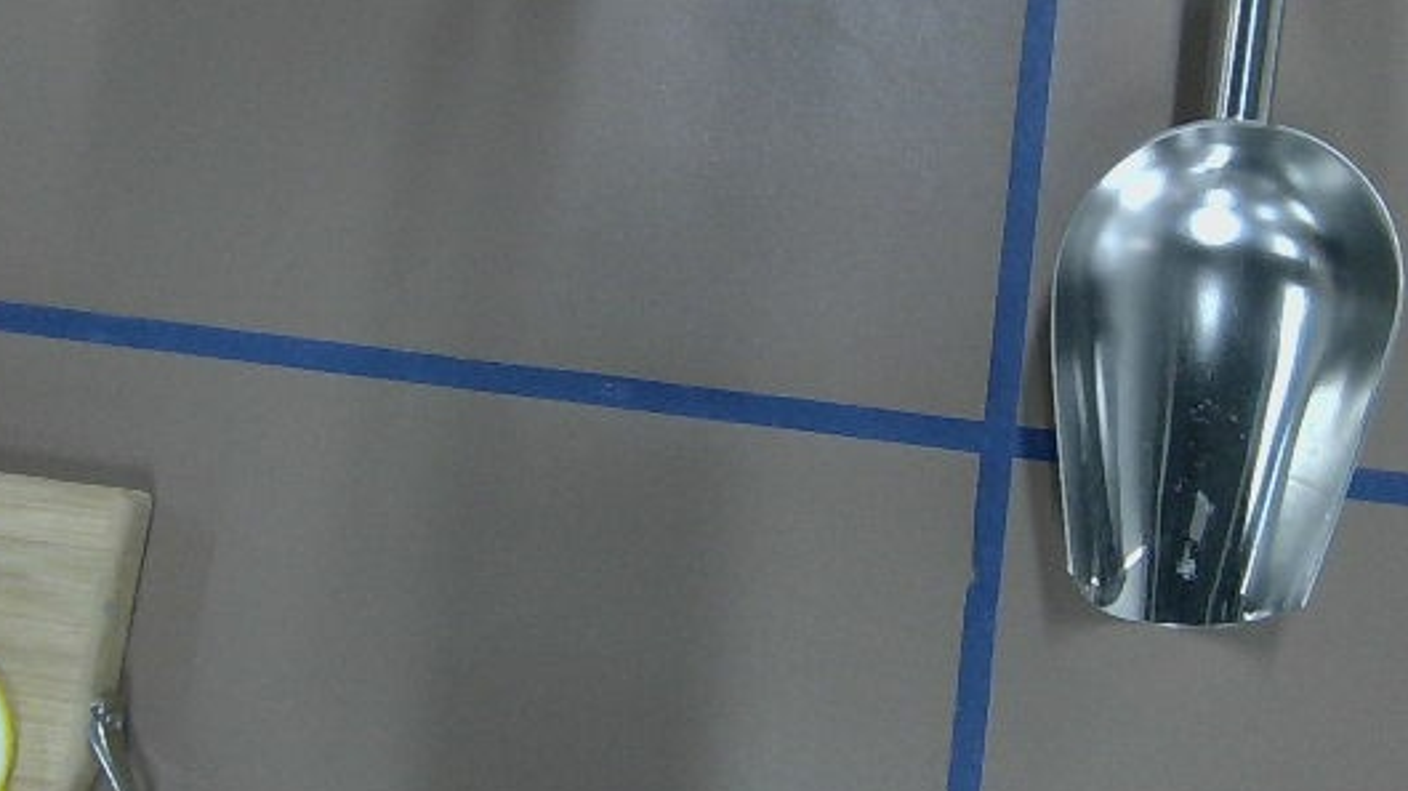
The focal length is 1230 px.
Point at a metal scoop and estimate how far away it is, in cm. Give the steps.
Pixel: (1228, 278)
Opposite edges: (1076, 211), (1388, 211)
Size in pixels = 1388 - 1076 = 312 px
True size ≈ 8.3 cm
Depth = focal length * true size / size in pixels = 1230 * 8.3 / 312 = 32.7 cm
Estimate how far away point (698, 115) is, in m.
0.402
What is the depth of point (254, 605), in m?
0.383
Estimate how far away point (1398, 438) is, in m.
0.382
